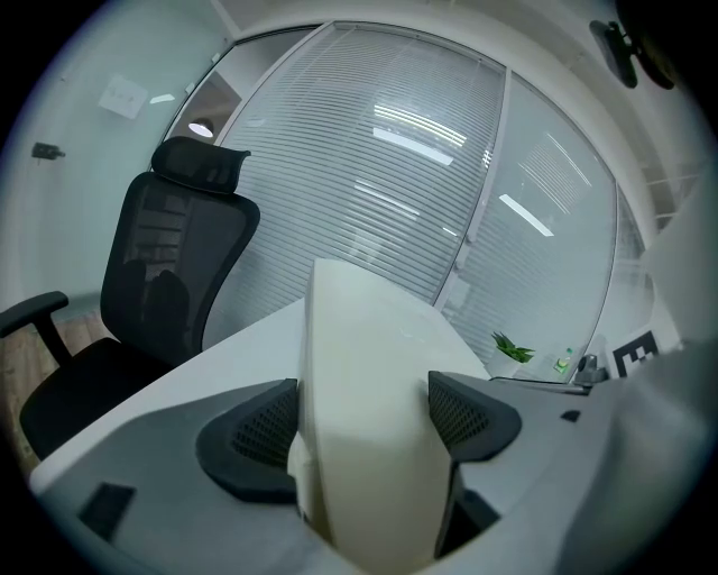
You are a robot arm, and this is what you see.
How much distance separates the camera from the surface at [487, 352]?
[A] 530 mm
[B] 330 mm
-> [A]
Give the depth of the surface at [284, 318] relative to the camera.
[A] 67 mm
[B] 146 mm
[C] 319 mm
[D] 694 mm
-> [C]
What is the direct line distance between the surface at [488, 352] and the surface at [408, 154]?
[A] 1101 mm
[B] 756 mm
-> [B]
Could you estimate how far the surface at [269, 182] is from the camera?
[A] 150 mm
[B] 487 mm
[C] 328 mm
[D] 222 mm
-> [B]
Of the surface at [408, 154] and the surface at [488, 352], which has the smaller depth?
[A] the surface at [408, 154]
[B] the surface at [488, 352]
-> [A]
